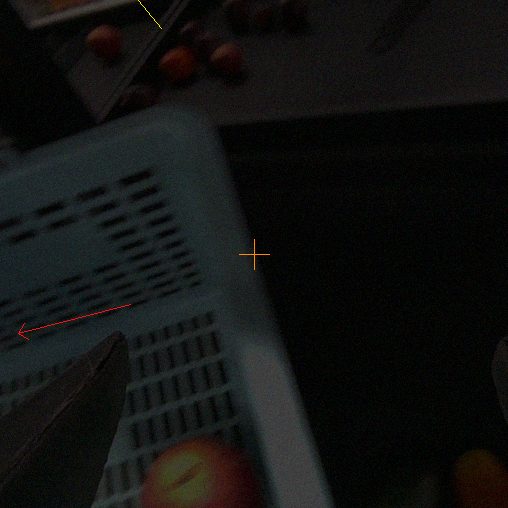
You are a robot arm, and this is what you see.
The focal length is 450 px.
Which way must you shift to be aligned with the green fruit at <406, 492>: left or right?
Right

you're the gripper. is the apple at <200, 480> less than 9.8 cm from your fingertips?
No

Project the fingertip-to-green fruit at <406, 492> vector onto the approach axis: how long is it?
16.8 cm

